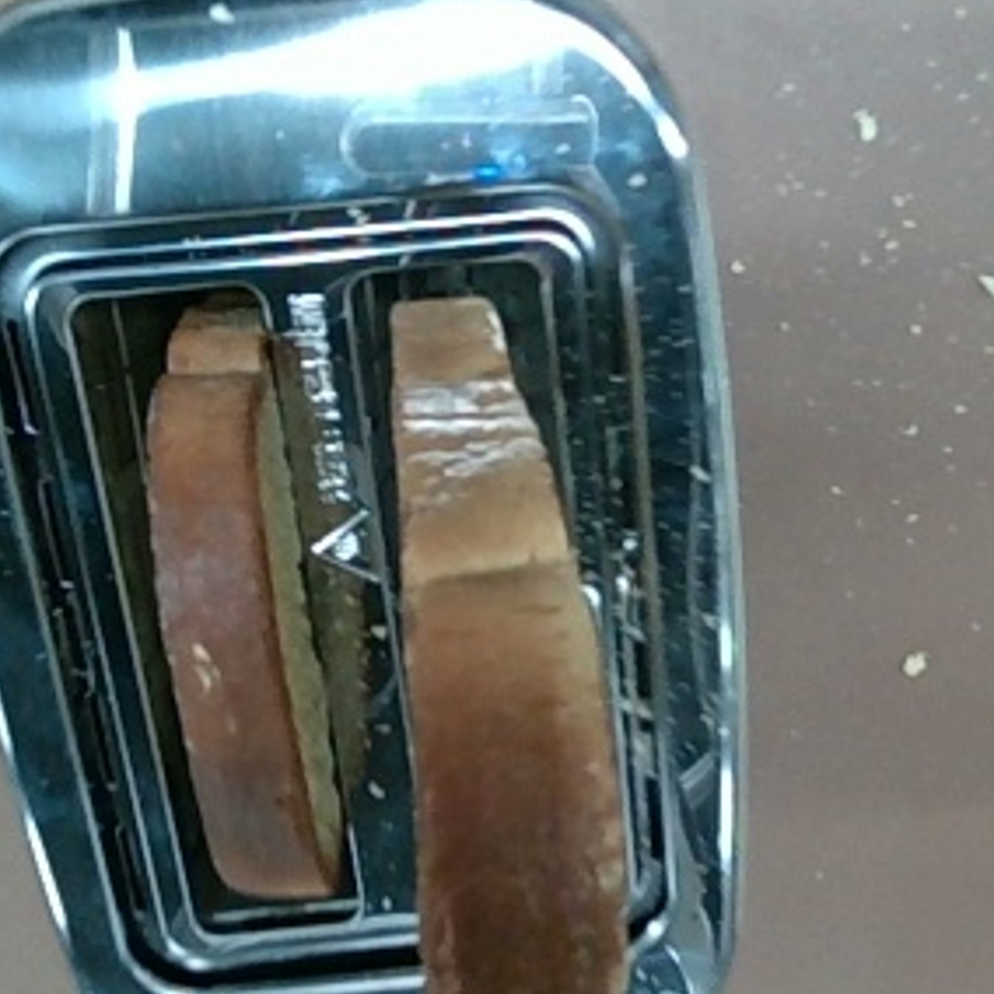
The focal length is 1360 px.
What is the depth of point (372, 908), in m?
0.287
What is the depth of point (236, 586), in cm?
21.6
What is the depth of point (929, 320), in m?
0.438
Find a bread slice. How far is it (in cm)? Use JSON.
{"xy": [218, 481], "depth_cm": 21.8}
